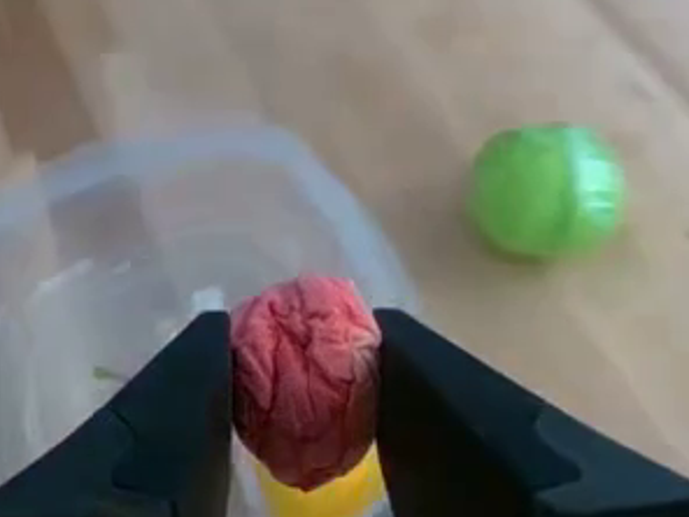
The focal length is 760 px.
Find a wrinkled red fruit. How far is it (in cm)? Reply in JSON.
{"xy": [303, 373], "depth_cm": 9.9}
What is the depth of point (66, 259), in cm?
32.4
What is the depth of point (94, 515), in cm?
4.0
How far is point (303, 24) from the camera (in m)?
0.385
